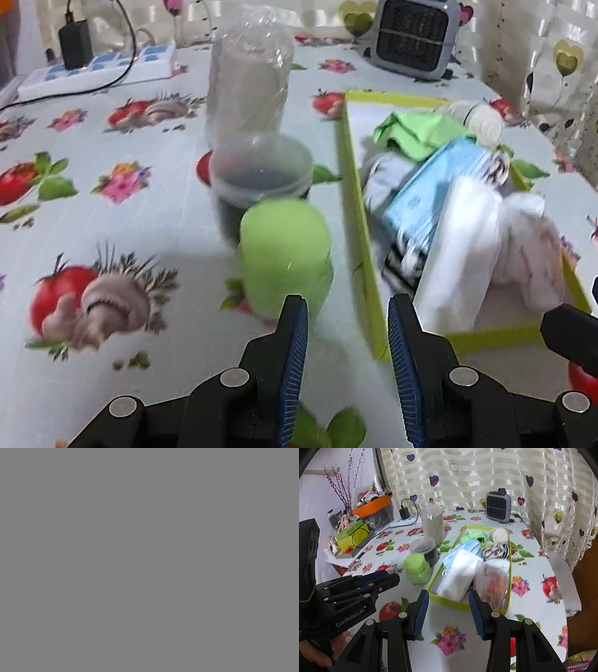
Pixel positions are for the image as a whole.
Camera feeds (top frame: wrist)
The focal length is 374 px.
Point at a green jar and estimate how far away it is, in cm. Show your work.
Location: (285, 253)
Endpoints: (238, 263), (332, 254)
Size in the image = sqrt((332 - 238)^2 + (263 - 254)^2) = 94 px
True size ≈ 4.9 cm
Depth = focal length * true size / size in the image = 374 * 4.9 / 94 = 19.5 cm
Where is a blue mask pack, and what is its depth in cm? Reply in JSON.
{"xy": [421, 192], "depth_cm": 23.2}
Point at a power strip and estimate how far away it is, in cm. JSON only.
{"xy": [103, 71], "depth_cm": 41.3}
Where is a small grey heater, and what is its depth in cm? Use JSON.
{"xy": [415, 32], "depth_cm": 48.0}
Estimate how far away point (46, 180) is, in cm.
28.2
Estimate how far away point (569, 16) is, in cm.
55.1
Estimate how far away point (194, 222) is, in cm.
27.4
